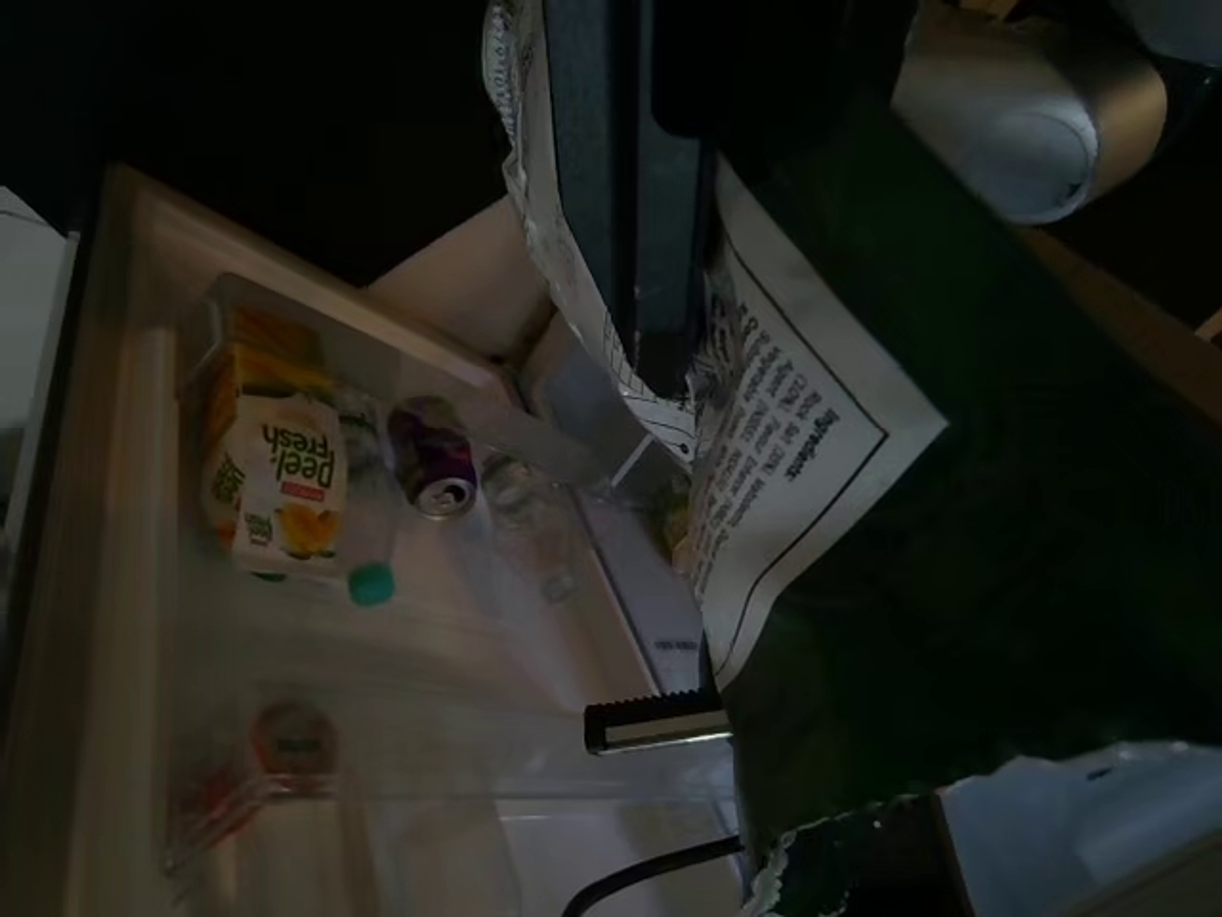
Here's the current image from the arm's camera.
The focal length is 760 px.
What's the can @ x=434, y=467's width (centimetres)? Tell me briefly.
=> To fit around the can @ x=434, y=467, the fingers should spread 6.7 centimetres.
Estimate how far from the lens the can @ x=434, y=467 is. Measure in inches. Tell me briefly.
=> From the viewpoint of this photo, the can @ x=434, y=467 is 25.2 inches away.
